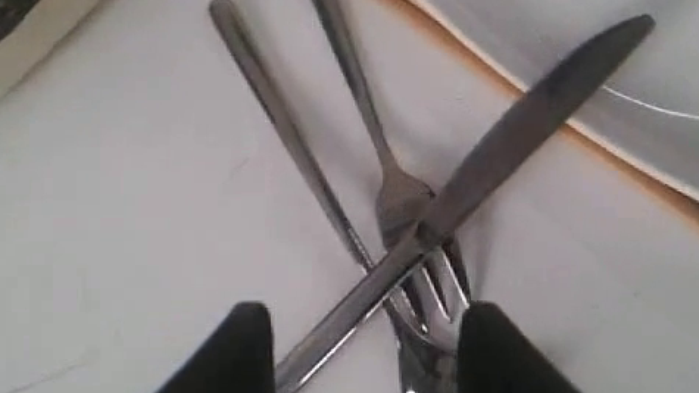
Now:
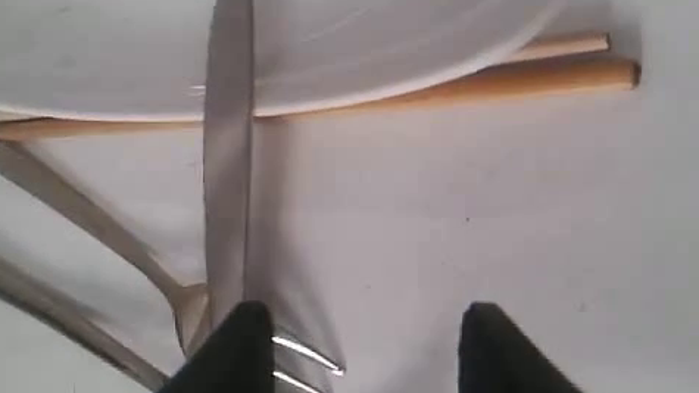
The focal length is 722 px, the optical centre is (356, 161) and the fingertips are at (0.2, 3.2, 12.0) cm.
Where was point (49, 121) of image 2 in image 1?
out of view
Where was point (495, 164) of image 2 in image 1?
[675, 278]
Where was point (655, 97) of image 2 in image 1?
out of view
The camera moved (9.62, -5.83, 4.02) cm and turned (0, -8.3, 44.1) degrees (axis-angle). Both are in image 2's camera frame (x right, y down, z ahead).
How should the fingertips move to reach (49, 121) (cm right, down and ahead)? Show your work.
Same point in image 1: out of view, so can't triangulate
Depth ≈ 25.0 cm
Right of the camera = (x - centre x) × depth / focal length = (49 - 356) × 25.0 / 722 = -10.6 cm
Down from the camera = (y - centre y) × depth / focal length = (121 - 161) × 25.0 / 722 = -1.4 cm
Offset = (right, down, depth) - fingertips = (-10.6, -1.4, 25.0) - (0.2, 3.2, 12.0) = (-10.8, -4.6, 13.0) cm
Between the fingers? no
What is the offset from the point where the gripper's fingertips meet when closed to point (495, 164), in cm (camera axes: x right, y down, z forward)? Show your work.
Same point in image 1: (675, 278)
Lens distortion: small
Corrected for the turn = (675, 278) rotated by (0, 8.3, -44.1) degrees = (791, -29)
Parallax in x = 791 - 495 = 296 px
Pixels from centre = 791 - 356 = 435 px
Depth = (focal length × move right - pixels from centre × move ahead) / parallax = (722 × 9.62 - 435 × 4.02) / 296 = (6945.64 - 1748.7) / 296 = 5196.94 / 296 = 17.6 cm
Right of the camera = (x - centre x) × depth / focal length = (495 - 356) × 17.6 / 722 = 3.4 cm
Down from the camera = (y - centre y) × depth / focal length = (164 - 161) × 17.6 / 722 = 0.1 cm
Offset = (right, down, depth) - fingertips = (3.4, 0.1, 17.6) - (0.2, 3.2, 12.0) = (3.2, -3.1, 5.6) cm
Between the fingers? no
